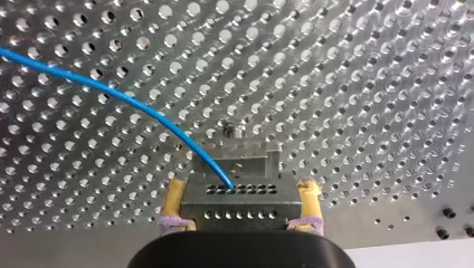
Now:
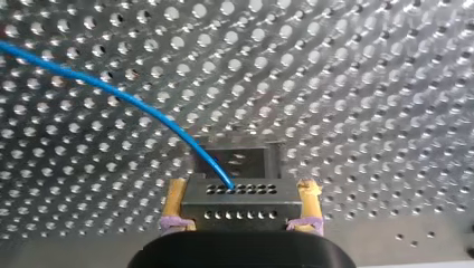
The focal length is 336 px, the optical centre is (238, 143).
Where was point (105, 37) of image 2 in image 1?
[95, 34]
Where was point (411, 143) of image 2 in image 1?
[393, 136]
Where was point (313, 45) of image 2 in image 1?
[306, 44]
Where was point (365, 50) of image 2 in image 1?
[355, 49]
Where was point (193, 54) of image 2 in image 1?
[187, 52]
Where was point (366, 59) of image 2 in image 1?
[355, 58]
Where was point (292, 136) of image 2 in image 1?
[281, 131]
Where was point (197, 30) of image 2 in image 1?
[191, 29]
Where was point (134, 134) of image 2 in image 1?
[126, 130]
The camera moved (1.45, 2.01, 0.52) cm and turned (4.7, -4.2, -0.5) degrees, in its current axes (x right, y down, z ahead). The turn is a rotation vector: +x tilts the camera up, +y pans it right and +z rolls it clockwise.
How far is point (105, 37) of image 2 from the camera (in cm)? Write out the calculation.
In image 1: (95, 34)
Lens distortion: small
With the camera's turn undone = (95, 34) rotated by (-4.7, 4.2, 0.5) degrees = (127, 65)
Shift in y = 65 - 37 = 28 px
Pixels from centre = 65 - 143 = -78 px
Depth = (focal length * move down - pixels from centre * move ahead) / shift = (336 * 2.01 - (-78) * 0.52) / 28 = (675.36 - (-40.56)) / 28 = 715.92 / 28 = 25.6 cm
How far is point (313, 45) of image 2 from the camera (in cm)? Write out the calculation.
In image 1: (306, 44)
Lens distortion: small
With the camera's turn undone = (306, 44) rotated by (-4.7, 4.2, 0.5) degrees = (331, 73)
Shift in y = 73 - 45 = 28 px
Pixels from centre = 73 - 143 = -70 px
Depth = (focal length * move down - pixels from centre * move ahead) / shift = (336 * 2.01 - (-70) * 0.52) / 28 = (675.36 - (-36.4)) / 28 = 711.76 / 28 = 25.4 cm
